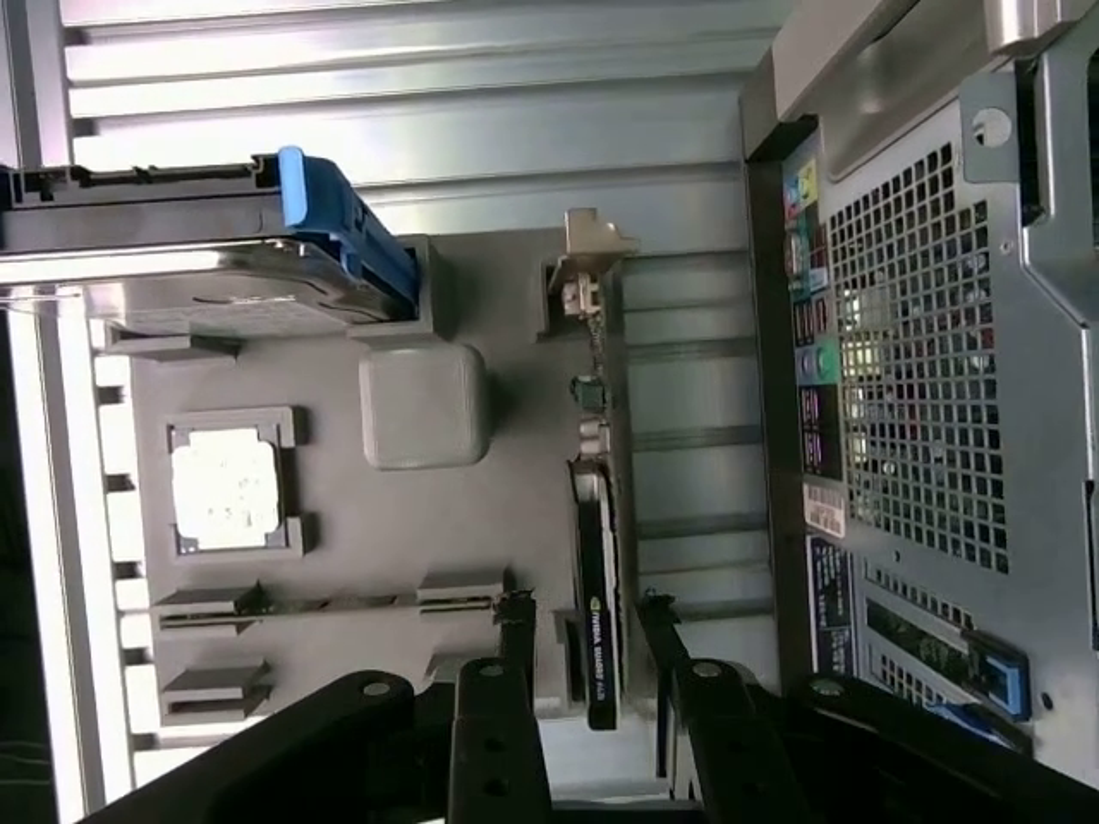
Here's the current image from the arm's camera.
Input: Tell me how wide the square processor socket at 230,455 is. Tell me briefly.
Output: The square processor socket at 230,455 is roughly 47 mm across.
